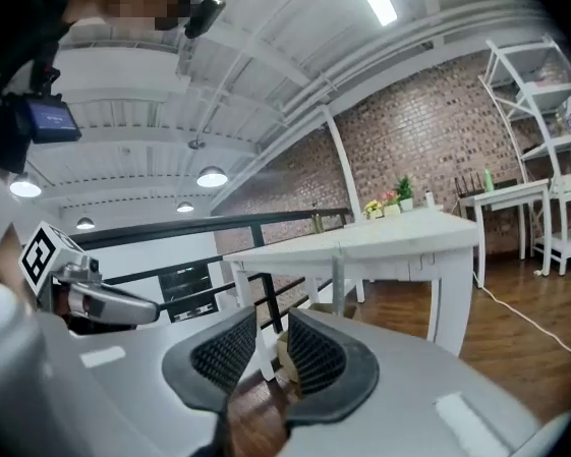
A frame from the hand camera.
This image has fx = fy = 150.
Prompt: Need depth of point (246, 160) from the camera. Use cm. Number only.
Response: 375.8

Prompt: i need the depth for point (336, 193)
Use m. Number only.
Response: 2.350

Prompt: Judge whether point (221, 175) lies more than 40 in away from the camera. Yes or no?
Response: yes

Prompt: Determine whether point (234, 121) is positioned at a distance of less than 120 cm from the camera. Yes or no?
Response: no

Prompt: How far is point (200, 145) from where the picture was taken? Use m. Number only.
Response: 2.137

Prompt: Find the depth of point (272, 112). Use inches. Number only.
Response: 91.1

